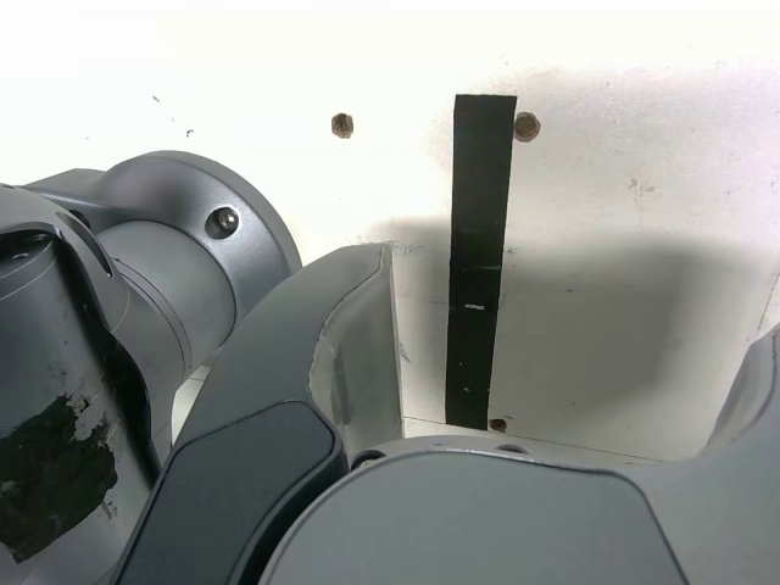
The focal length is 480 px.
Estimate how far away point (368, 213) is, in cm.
18.6
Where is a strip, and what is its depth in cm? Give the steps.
Pixel: (477, 256)
Edge pixels: (450, 258), (502, 263)
Size in the image = sqrt((502 - 450)**2 + (263 - 258)**2) = 52 px
Physical size ~ 2.0 cm
Depth = focal length * physical size / size in the image = 480 * 2.0 / 52 = 18.5 cm
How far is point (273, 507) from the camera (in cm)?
6.1
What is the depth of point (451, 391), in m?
0.220
